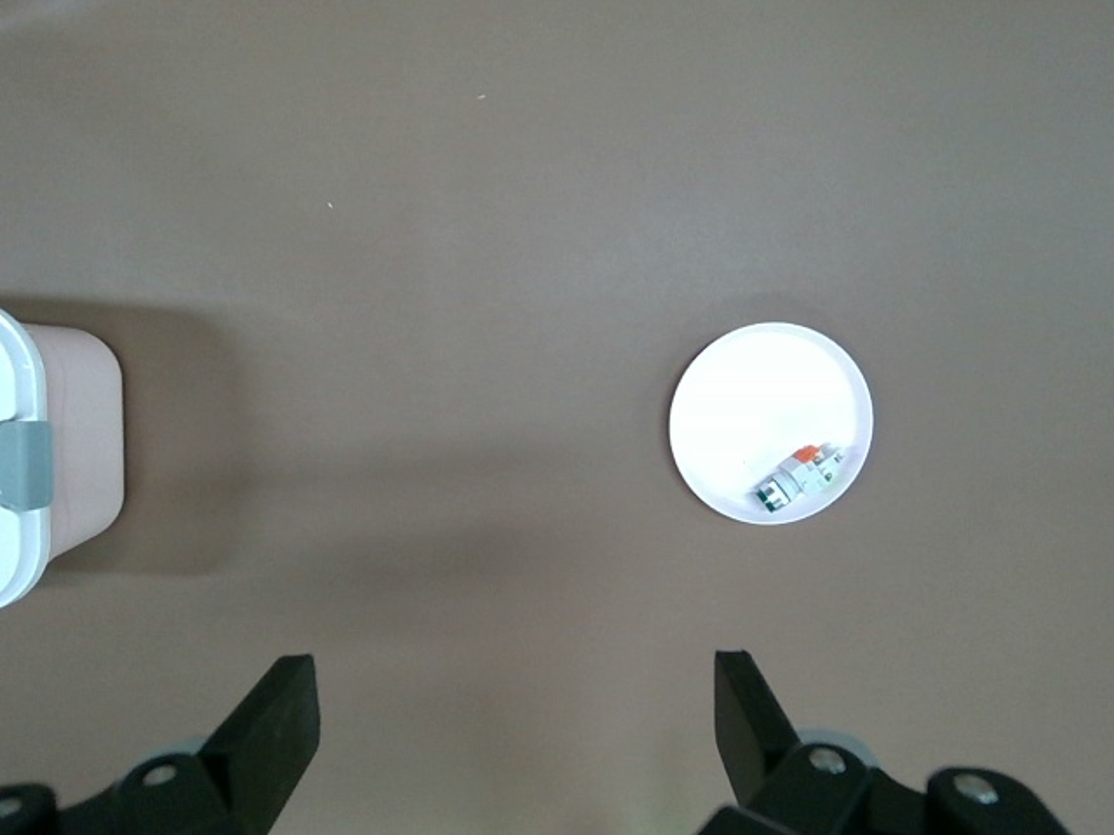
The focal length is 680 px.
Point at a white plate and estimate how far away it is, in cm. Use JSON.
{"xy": [771, 390], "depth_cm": 61.6}
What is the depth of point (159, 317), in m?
0.618
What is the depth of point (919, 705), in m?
0.657
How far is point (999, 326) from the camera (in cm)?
60.9
